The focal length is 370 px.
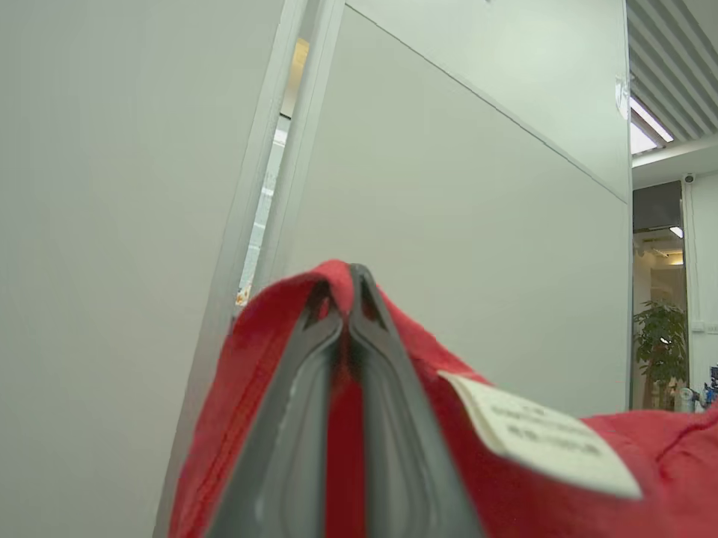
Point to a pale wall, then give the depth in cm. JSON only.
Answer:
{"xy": [37, 225], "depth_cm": 32.3}

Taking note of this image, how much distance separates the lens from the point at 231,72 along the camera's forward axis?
0.451 meters

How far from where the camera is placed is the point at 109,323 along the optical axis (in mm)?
349

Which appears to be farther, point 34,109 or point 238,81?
point 238,81

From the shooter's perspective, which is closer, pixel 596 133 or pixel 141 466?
pixel 141 466

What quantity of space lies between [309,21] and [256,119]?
19.4cm

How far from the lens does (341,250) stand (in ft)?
1.684

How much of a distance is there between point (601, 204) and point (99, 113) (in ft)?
3.363

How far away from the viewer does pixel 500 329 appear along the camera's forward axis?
67.5 cm

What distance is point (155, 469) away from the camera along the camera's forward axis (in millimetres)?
356

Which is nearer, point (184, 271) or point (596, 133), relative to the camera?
point (184, 271)

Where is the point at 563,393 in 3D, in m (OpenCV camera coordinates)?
(0.405, 0.247, 0.760)

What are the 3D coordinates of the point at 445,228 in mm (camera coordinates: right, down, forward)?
(144, -70, 628)

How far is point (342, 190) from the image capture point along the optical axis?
1.725 feet

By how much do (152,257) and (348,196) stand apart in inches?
10.80

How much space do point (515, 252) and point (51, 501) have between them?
2.480 feet

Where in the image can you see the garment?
(673, 463)

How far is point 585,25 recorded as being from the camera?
961mm

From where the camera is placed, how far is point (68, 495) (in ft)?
1.026
